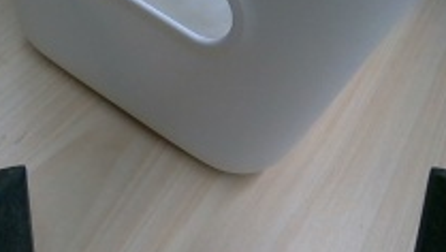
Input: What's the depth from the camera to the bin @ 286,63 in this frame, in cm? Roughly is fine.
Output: 17
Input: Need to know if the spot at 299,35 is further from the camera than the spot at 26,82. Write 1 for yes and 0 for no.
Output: 0
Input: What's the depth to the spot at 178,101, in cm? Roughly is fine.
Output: 21
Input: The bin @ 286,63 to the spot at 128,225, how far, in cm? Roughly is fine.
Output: 11
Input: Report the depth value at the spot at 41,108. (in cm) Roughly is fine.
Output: 24
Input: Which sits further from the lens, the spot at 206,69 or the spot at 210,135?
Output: spot at 210,135
